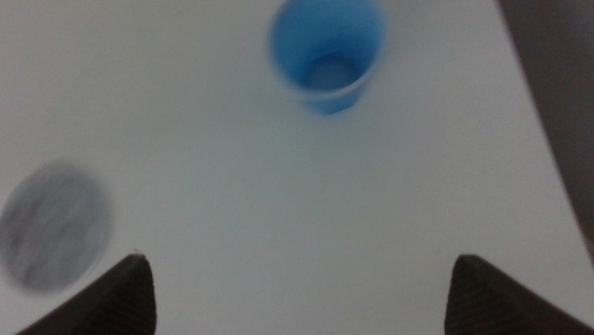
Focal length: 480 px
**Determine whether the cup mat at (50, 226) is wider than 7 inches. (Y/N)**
N

